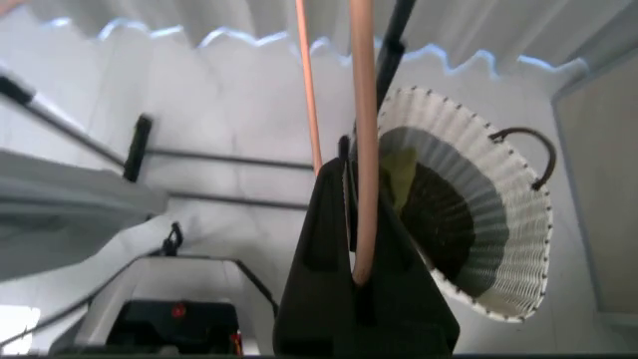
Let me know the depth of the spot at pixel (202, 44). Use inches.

49.2 inches

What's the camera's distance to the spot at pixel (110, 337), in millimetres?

706 millimetres

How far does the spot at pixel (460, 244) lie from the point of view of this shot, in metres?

0.948 metres

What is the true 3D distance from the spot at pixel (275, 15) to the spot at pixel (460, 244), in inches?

39.5 inches

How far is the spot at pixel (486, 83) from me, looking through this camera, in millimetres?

1261 millimetres

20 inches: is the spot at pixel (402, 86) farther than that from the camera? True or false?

true

